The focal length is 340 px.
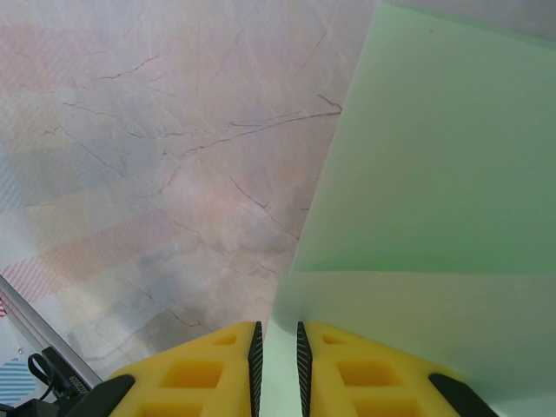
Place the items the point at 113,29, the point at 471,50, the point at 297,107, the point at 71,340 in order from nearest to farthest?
the point at 471,50, the point at 297,107, the point at 113,29, the point at 71,340

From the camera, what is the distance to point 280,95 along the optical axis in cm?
8.9

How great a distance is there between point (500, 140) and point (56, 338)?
1.497 ft

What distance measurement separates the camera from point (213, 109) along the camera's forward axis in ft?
0.35

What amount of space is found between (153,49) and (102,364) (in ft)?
0.91

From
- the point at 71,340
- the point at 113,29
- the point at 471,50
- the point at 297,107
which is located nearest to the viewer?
the point at 471,50

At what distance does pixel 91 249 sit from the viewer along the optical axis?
0.21m

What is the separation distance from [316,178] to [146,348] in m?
0.18

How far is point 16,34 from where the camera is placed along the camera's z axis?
0.580 feet

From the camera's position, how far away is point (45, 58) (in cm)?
16.5

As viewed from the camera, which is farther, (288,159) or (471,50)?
(288,159)

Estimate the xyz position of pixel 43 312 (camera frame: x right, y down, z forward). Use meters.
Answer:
(-0.256, 0.114, 0.375)

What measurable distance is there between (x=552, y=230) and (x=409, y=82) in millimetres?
38

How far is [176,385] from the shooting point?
0.07 meters

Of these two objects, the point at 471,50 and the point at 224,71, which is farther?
the point at 224,71

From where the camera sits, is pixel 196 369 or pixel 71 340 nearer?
pixel 196 369

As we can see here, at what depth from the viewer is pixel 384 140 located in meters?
0.07

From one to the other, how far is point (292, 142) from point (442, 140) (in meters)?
0.04

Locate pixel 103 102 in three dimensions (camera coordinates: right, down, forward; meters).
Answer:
(-0.073, -0.046, 0.146)

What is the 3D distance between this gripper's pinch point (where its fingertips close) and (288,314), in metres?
0.01

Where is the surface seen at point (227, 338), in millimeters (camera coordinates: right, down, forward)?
(-11, 30, 80)

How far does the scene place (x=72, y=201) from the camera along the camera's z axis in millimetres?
207

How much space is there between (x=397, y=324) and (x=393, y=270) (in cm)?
1.4

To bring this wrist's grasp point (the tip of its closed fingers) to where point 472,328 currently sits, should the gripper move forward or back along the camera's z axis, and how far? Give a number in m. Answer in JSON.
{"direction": "back", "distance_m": 0.021}

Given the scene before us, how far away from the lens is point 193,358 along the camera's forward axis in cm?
7.0

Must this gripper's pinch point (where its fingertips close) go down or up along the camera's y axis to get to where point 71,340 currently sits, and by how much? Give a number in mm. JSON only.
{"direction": "down", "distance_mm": 95}

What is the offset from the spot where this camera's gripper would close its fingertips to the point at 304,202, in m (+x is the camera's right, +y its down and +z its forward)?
(0.007, -0.037, 0.003)
